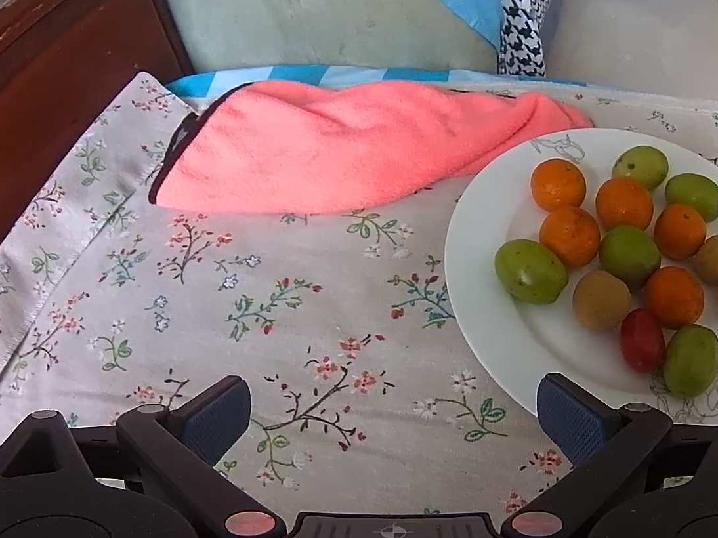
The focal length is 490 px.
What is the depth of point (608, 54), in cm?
92.1
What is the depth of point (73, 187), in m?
0.315
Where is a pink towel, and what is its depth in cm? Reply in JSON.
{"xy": [279, 145], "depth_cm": 30.3}
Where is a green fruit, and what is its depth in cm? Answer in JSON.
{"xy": [531, 273], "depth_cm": 22.0}
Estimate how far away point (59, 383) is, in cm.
24.3
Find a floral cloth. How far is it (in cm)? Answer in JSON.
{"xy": [111, 302], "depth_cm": 27.4}
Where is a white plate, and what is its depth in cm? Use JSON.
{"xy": [520, 341], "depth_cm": 21.8}
